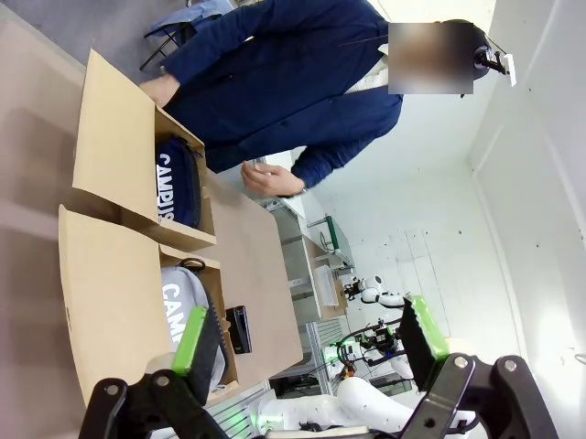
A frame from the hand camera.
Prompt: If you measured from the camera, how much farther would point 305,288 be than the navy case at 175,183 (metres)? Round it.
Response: around 1.6 m

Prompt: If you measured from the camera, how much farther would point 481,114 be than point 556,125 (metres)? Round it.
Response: around 1.0 m

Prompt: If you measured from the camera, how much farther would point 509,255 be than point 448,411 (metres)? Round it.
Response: around 3.0 m

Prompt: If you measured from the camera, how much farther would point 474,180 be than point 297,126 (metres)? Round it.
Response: around 2.7 m

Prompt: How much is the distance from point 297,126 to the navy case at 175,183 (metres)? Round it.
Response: around 0.4 m

